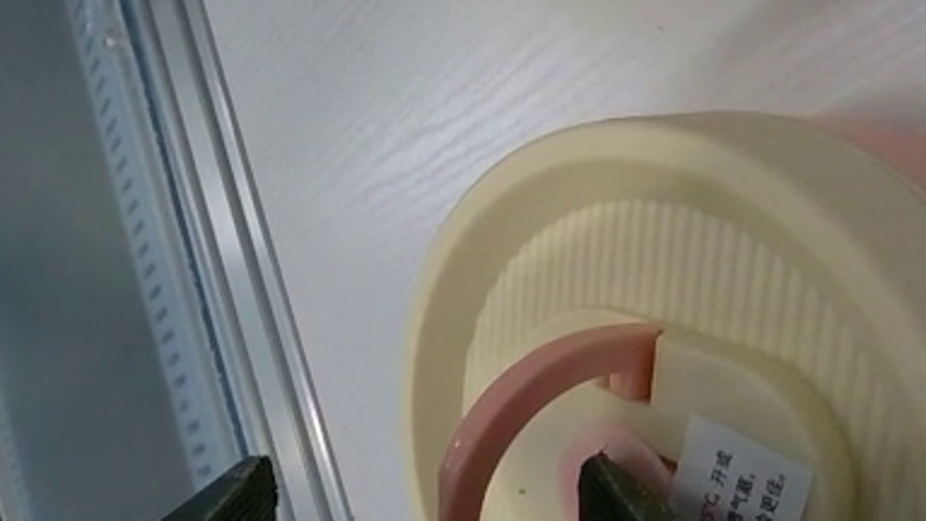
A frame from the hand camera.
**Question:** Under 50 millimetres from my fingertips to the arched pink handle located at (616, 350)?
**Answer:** yes

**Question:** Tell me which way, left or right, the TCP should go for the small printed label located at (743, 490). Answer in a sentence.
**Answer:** With the gripper as reference, the small printed label located at (743, 490) sits to the right.

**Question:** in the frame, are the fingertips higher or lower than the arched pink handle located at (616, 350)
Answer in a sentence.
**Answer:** In the frame, the fingertips appear lower than the arched pink handle located at (616, 350).

